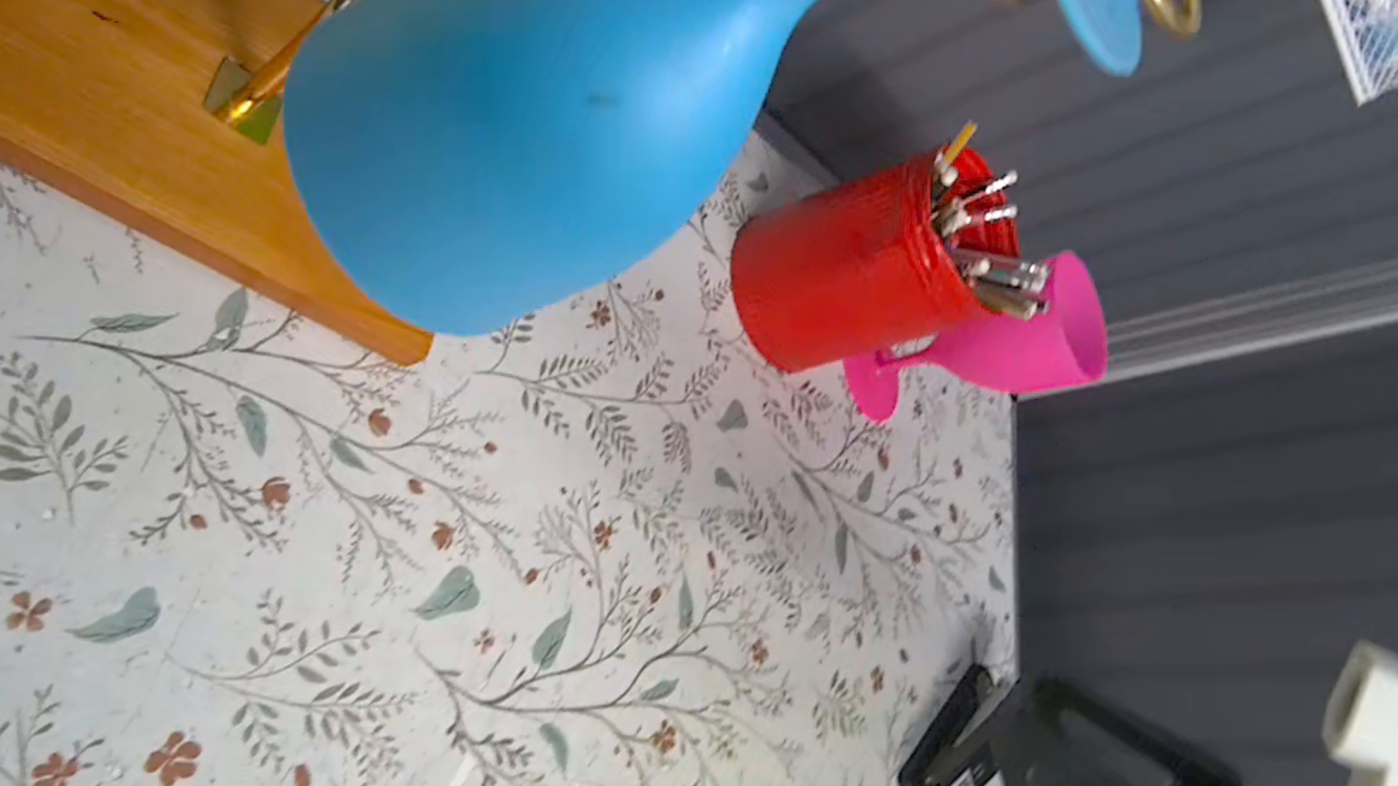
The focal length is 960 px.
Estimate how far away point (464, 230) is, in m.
0.20
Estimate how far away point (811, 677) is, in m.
0.61
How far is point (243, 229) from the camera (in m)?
0.37
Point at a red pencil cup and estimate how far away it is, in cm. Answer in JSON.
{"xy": [844, 264], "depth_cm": 57.3}
